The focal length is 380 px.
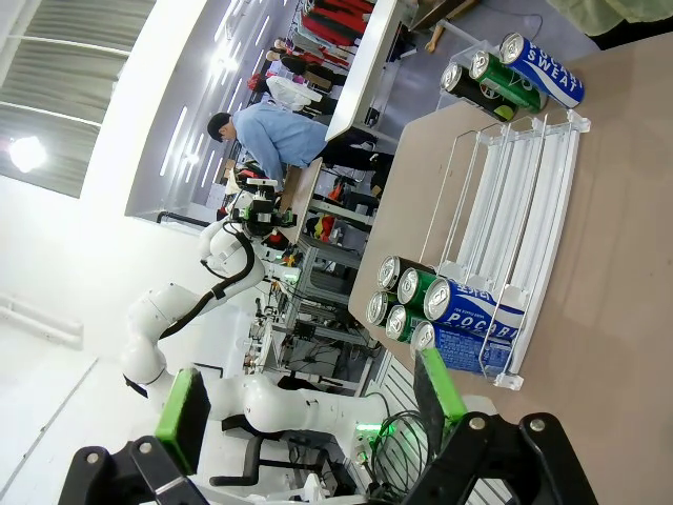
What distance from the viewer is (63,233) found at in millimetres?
3668

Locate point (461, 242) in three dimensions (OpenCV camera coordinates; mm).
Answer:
(289, -47, 811)

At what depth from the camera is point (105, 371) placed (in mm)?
3721

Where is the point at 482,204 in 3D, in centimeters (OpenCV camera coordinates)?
(32.1, -12.5, 75.9)

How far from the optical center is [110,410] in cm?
316.7

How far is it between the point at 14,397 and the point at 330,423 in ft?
11.544

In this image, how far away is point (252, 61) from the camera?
195.99 inches

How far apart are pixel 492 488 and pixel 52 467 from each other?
3242 mm

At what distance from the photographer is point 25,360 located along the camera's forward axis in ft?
10.559

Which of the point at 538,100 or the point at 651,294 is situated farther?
the point at 538,100

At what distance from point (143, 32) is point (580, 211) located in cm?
472.9

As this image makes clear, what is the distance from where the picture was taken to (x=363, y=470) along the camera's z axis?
94.7 centimetres

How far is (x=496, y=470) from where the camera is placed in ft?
0.313

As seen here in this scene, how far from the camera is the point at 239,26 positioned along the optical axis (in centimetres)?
447.5

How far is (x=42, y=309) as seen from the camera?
368.6cm

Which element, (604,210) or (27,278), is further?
(27,278)

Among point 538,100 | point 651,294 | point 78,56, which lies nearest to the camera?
point 651,294

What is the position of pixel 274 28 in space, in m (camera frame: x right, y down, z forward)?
(-0.811, -3.478, 4.917)

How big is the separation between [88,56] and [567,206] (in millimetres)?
4964

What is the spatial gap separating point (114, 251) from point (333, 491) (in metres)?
3.751

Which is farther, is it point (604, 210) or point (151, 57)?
point (151, 57)

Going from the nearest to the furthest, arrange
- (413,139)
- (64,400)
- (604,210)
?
(604,210)
(413,139)
(64,400)

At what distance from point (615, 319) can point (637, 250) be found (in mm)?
91
